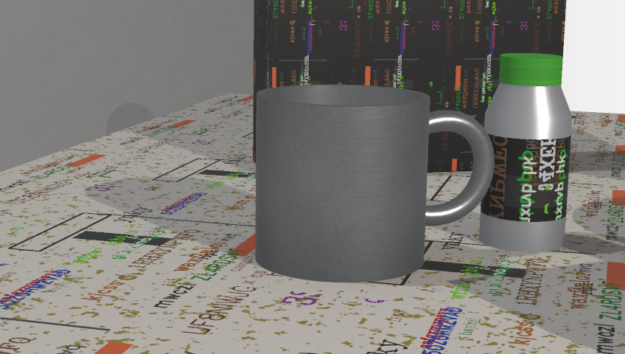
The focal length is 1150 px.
How far is the point at (477, 97) from me, looking through this camera in millimeters?
=> 746 mm.
Compute the depth of the mug at (353, 180) in camera coordinates. Report lengths in millimeters.
=> 490 mm.
From the camera's point of view, is the bottle at (528, 155) more than 900 mm away? Reply YES or NO.
=> NO.
Looking at this photo, what's the depth of the point at (461, 206) in millimeters?
=> 544 mm.
Which one is more distant from the lens: the point at (37, 214) or the point at (394, 144)?
=> The point at (37, 214).
